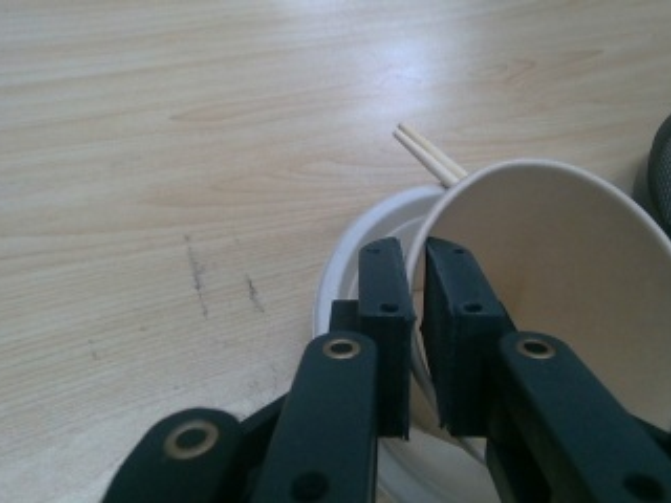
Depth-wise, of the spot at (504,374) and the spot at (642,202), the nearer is the spot at (504,374).
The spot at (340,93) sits 0.28 meters from the camera.
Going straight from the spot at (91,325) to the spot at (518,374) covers 0.17 meters.
